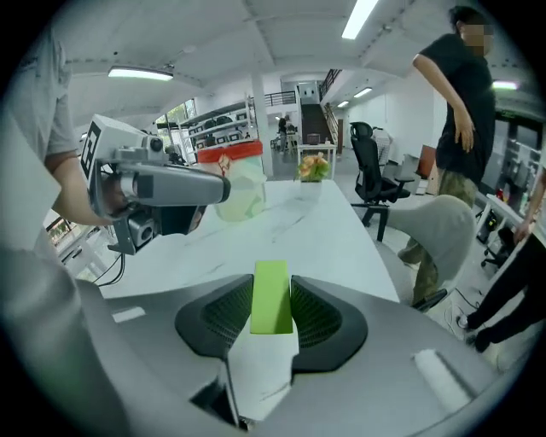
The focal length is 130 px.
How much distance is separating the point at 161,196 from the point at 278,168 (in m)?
4.22

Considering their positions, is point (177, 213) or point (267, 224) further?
point (267, 224)

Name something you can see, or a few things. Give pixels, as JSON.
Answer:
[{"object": "green toy block", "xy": [273, 310]}]

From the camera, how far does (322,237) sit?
0.903 ft

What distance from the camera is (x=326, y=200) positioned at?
42.0 cm

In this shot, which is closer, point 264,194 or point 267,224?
point 267,224

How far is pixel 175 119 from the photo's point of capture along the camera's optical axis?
17.042 feet

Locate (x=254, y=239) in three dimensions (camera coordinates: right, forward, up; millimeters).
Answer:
(-44, 296, -62)

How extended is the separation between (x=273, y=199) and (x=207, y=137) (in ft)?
11.51

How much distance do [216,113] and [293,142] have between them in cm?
334.7

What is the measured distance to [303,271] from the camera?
0.21 meters

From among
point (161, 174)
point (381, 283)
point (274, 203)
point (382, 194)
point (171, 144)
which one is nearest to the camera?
point (161, 174)

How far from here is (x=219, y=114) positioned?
2733 millimetres

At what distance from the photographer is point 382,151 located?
2.35m

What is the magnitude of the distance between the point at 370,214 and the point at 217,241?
2.332 feet

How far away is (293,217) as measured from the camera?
35.5 centimetres

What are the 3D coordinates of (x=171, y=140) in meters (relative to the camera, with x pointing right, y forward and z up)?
(-5.518, 5.358, 3.936)

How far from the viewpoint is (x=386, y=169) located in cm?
277.4
